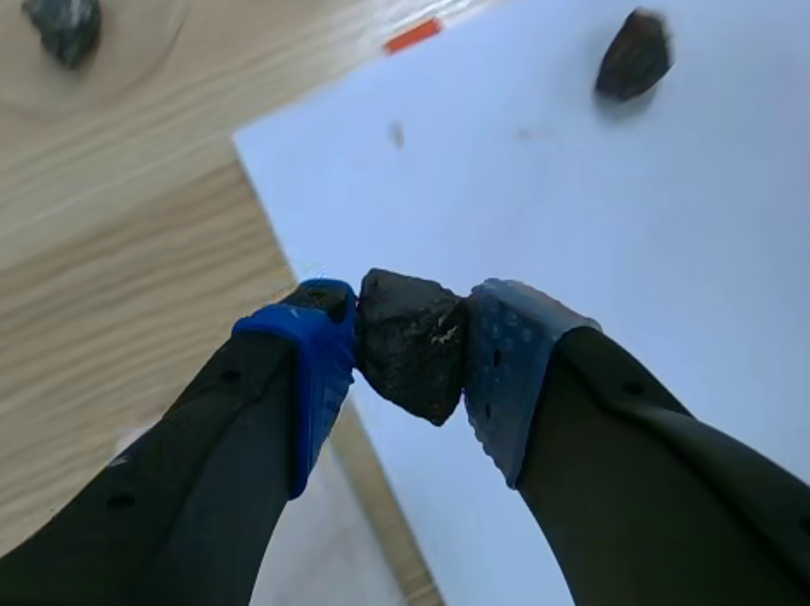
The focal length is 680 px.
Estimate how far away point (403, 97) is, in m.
0.222
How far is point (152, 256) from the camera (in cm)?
22.2
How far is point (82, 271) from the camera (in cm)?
22.2
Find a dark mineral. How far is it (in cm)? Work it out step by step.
Location: (406, 339)
Endpoints: (357, 344), (465, 350)
Apparent span = sqrt((465 - 357)^2 + (350 - 344)^2) = 108 px
True span ≈ 2.3 cm
Distance from the camera = focal length * true span / apparent span = 680 * 2.3 / 108 = 14.5 cm
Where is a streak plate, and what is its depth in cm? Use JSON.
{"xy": [332, 587], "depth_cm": 20.3}
